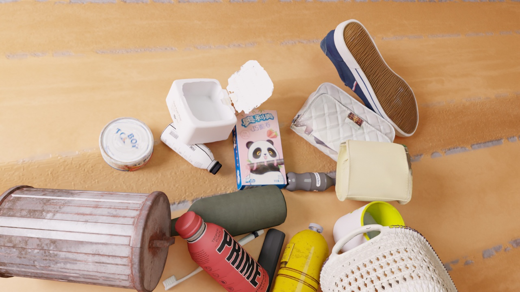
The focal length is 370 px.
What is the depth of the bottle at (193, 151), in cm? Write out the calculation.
Edges: (164, 129), (218, 170)
Real size ≈ 12.0 cm
Size in pixels = sqrt((218 - 164)^2 + (170 - 129)^2) = 68 px
Distance = focal length * real size / size in pixels = 370 * 12.0 / 68 = 65.3 cm
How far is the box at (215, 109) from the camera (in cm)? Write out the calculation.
Edges: (170, 116), (273, 88)
Real size ≈ 18.9 cm
Size in pixels = sqrt((273 - 170)^2 + (116 - 88)^2) = 107 px
Distance = focal length * real size / size in pixels = 370 * 18.9 / 107 = 65.4 cm
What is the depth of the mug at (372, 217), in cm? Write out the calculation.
Edges: (333, 237), (398, 210)
Real size ≈ 12.3 cm
Size in pixels = sqrt((398 - 333)^2 + (237 - 210)^2) = 70 px
Distance = focal length * real size / size in pixels = 370 * 12.3 / 70 = 65.0 cm
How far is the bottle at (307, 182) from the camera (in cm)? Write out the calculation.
Edges: (287, 181), (335, 181)
Real size ≈ 9.1 cm
Size in pixels = 335 - 287 = 48 px
Distance = focal length * real size / size in pixels = 370 * 9.1 / 48 = 70.1 cm
